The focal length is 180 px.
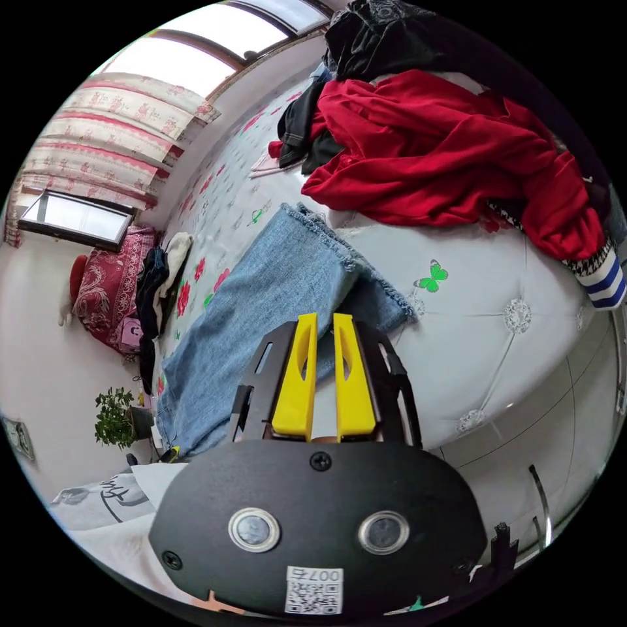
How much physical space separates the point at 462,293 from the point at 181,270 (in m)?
0.980

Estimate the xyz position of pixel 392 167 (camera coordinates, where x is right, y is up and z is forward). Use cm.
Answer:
(10.6, 20.0, 17.9)

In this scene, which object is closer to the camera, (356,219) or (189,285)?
(356,219)

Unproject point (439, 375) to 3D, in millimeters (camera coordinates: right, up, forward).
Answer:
(136, -60, 163)

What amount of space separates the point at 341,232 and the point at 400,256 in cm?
10.1

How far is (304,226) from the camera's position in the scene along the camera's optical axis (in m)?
0.280

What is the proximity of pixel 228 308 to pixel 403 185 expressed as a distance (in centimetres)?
38.8

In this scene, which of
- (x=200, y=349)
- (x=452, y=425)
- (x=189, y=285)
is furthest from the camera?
(x=189, y=285)

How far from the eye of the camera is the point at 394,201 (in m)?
0.200

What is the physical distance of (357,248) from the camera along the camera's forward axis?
0.242m

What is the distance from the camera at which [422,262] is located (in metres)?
0.190

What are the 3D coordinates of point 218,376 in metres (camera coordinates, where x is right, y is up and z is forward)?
(-0.213, -0.130, 0.375)

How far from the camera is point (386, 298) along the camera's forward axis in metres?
0.190

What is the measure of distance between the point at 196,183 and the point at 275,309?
1.625 metres

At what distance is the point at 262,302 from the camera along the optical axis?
1.059 feet

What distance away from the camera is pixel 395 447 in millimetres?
46

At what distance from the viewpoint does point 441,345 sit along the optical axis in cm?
16.7

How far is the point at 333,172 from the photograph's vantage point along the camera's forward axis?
0.252 m

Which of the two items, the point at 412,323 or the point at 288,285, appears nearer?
the point at 412,323

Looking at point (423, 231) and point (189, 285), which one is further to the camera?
point (189, 285)

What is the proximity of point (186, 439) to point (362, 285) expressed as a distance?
685 mm

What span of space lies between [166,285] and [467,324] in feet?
3.176

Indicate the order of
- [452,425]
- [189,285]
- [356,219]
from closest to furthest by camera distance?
[452,425]
[356,219]
[189,285]
